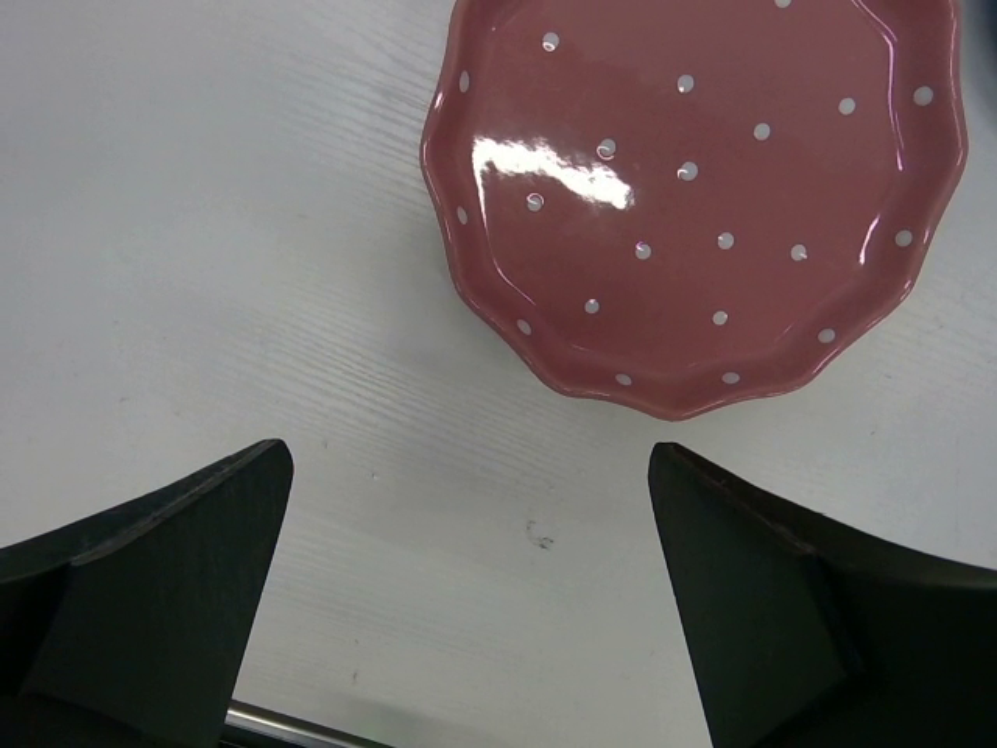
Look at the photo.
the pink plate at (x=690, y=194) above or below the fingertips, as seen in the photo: above
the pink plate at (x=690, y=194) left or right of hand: right
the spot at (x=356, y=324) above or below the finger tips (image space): above
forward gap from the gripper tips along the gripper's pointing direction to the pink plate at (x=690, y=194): 12 cm
